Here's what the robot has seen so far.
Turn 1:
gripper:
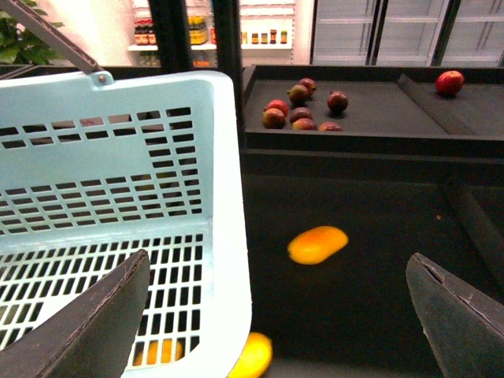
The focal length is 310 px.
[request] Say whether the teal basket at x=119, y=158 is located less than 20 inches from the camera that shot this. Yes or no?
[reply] Yes.
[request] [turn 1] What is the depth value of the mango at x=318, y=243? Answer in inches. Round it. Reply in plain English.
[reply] The mango at x=318, y=243 sits 21 inches from the camera.
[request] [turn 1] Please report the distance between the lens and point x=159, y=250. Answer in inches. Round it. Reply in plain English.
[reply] Seen from the camera, point x=159, y=250 lies at a depth of 15 inches.
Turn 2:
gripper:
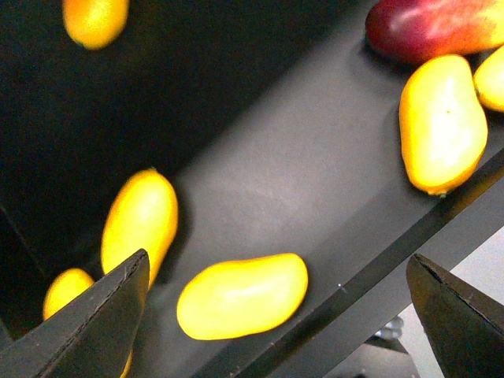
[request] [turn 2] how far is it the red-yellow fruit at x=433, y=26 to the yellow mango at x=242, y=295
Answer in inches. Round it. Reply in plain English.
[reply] The yellow mango at x=242, y=295 lies at a distance from the red-yellow fruit at x=433, y=26 of about 9 inches.
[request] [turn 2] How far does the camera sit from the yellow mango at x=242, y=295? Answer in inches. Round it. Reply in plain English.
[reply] The scene depth at the yellow mango at x=242, y=295 is 9 inches.
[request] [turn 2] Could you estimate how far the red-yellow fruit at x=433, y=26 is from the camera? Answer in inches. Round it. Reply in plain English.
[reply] The scene depth at the red-yellow fruit at x=433, y=26 is 9 inches.
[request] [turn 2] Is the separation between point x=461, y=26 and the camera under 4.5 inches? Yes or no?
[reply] No.
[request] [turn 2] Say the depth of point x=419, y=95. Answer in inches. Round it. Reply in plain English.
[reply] Measured from the camera, point x=419, y=95 is 9 inches away.
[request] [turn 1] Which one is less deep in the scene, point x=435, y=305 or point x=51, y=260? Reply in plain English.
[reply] Of point x=435, y=305 and point x=51, y=260, the shallower in depth is point x=435, y=305.
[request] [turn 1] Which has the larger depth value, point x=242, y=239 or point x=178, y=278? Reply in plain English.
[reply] Of the pair point x=242, y=239 and point x=178, y=278, the one farther out is point x=178, y=278.
